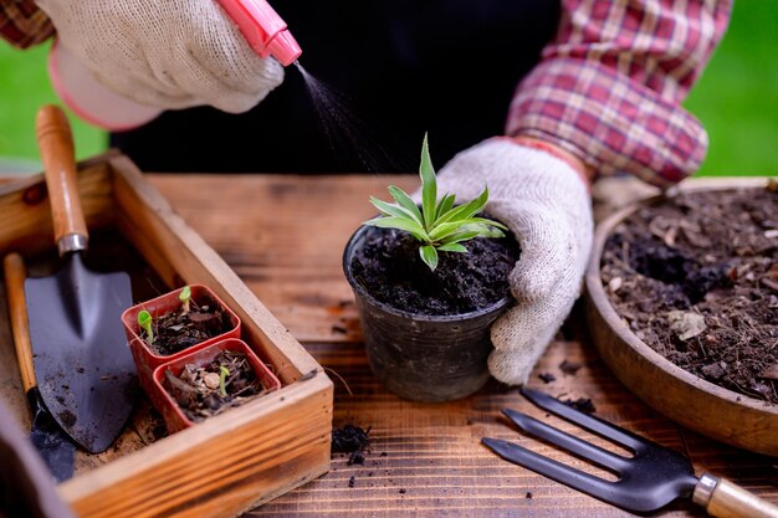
I need the width of the sprout in small pot at (430, 291).
=> Best guess: 0.091 m.
I need the width of the white gardening glove at (540, 237).
=> Best guess: 0.098 m.
I need the width of the black plastic pot at (423, 343).
=> Best guess: 0.108 m.
What's the depth to the black plastic pot at (423, 343)?
=> The camera is 0.647 m from the black plastic pot at (423, 343).
